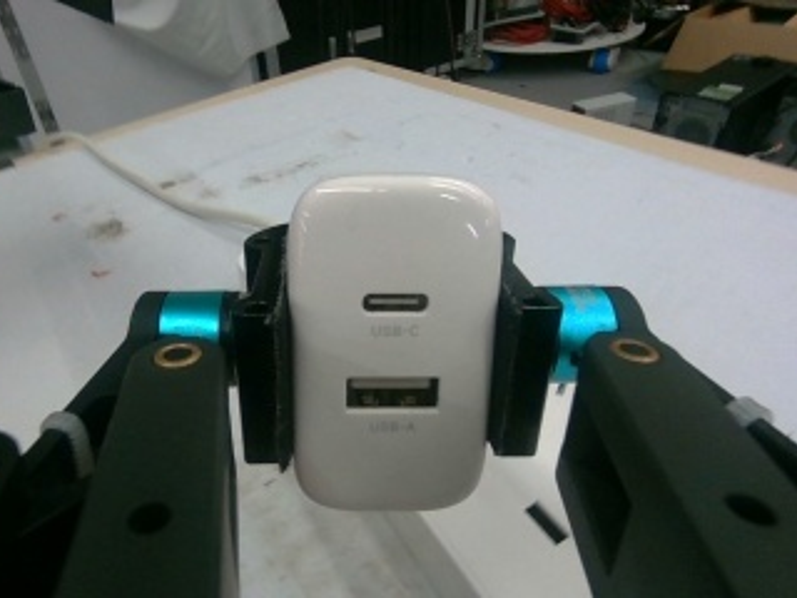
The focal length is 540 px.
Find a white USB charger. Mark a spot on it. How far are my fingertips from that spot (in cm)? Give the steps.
Where the fingertips would meet: at (373, 330), depth ≈ 11.2 cm
White USB charger: at (392, 337), depth ≈ 9.1 cm
Forward = object depth - fingertip depth = 9.1 - 11.2 = -2.1 cm
Right of the fingertips ≈ 0.2 cm
Down from the fingertips ≈ 0.0 cm
Distance = √(forward² + right² + down²) = √((-2.1)² + 0.2² + 0.0²) = 2.1 cm
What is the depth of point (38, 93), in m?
1.800
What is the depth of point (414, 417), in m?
0.094
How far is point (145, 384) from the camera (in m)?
0.070
